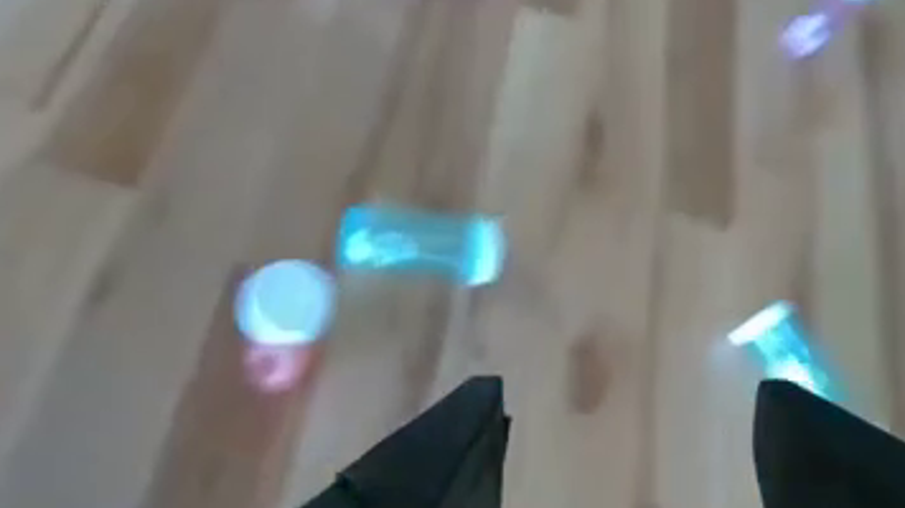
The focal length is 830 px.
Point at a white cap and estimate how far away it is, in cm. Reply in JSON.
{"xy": [285, 295], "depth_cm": 26.3}
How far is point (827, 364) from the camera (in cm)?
40.3
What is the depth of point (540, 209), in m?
0.39
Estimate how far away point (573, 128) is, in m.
0.42
